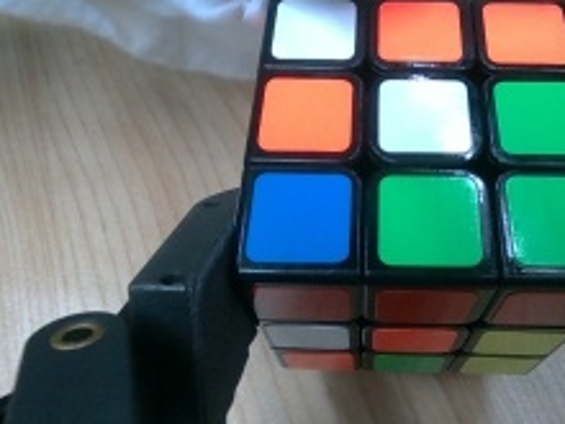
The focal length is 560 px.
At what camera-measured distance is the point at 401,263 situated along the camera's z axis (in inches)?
2.64

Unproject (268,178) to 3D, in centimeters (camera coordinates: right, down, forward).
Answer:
(-0.2, -0.4, 7.5)

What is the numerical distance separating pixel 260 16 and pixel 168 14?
2.6 centimetres

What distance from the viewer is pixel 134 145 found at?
0.192 meters

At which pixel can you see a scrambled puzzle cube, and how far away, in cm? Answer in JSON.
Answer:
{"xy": [430, 160], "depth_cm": 7.3}

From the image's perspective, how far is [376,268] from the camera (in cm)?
6.7

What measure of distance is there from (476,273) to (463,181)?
0.042 ft

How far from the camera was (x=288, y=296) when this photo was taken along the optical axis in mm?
73

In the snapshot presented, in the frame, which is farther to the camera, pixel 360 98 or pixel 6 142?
pixel 6 142

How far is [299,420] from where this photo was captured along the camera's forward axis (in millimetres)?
138

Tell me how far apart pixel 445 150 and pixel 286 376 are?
89 millimetres

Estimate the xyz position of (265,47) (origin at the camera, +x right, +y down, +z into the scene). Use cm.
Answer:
(-0.2, -2.5, 8.6)

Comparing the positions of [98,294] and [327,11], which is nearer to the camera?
[327,11]

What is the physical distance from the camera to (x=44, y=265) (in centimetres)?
17.0

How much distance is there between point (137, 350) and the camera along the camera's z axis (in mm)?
66

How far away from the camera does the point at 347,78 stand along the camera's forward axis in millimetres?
81

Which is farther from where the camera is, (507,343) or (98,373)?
(507,343)
